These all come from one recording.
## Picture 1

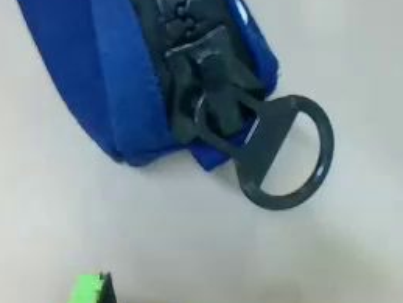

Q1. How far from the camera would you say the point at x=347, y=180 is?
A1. 24.9cm

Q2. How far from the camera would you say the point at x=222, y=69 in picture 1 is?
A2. 17.3cm

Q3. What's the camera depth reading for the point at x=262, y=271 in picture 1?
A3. 24.5cm

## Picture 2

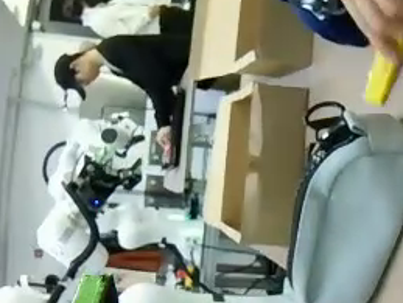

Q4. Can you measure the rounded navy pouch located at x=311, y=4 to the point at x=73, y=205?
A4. 88.4cm

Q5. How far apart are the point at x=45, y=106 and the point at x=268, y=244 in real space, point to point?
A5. 573.9cm

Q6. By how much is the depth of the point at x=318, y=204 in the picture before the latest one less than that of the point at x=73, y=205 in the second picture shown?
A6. 108.0cm

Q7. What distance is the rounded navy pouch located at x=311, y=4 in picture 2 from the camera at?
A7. 61.3cm

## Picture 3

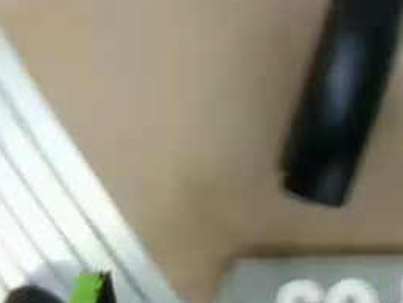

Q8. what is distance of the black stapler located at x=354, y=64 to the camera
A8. 20.6cm

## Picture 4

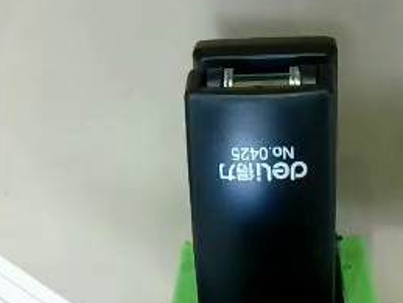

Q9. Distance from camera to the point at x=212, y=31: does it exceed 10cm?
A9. Yes

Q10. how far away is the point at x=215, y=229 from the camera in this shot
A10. 10.5cm

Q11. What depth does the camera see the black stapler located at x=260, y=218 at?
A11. 10.4cm

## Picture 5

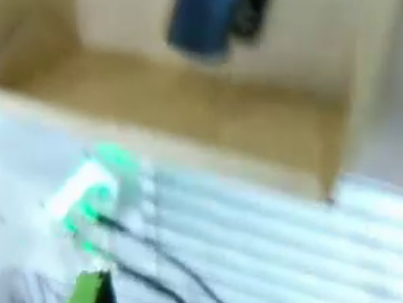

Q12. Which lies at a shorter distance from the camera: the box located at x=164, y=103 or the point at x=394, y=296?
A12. The box located at x=164, y=103

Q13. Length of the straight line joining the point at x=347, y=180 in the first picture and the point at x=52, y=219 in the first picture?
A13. 13.2cm

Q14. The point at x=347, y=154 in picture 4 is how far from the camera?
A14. 16.5cm

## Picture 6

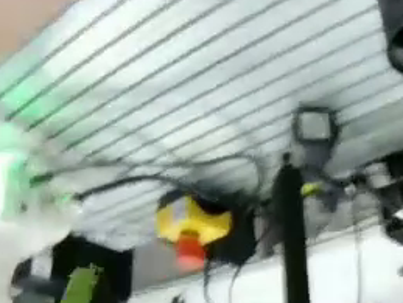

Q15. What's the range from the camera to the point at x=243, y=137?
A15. 66.1cm

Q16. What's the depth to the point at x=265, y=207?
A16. 80.3cm

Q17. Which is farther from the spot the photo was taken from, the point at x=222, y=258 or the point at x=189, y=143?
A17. The point at x=222, y=258

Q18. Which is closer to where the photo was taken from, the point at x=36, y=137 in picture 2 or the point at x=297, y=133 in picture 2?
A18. The point at x=297, y=133 in picture 2

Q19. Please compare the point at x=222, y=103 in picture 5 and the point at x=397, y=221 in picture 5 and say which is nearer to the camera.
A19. The point at x=222, y=103 in picture 5

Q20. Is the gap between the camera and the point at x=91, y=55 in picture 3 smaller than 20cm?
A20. No

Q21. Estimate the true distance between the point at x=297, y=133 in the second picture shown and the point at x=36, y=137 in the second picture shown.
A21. 571.1cm

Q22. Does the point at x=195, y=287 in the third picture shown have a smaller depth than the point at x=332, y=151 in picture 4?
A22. No

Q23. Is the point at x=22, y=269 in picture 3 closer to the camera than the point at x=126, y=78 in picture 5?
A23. No

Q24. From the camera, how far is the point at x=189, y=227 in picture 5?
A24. 58.5cm

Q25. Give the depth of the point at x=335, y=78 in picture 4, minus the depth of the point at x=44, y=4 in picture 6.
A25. -17.5cm

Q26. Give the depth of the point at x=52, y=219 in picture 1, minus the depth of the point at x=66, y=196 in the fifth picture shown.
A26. -29.1cm

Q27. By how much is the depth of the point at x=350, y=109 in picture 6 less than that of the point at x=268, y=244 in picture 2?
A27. 21.0cm

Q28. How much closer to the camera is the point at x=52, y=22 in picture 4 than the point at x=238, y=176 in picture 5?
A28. 7.0cm

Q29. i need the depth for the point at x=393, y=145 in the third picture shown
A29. 25.7cm

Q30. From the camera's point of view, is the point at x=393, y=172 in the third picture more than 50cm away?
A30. No

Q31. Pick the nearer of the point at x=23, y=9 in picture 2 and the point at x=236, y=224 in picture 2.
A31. The point at x=236, y=224 in picture 2

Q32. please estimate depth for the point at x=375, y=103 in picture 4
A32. 15.4cm

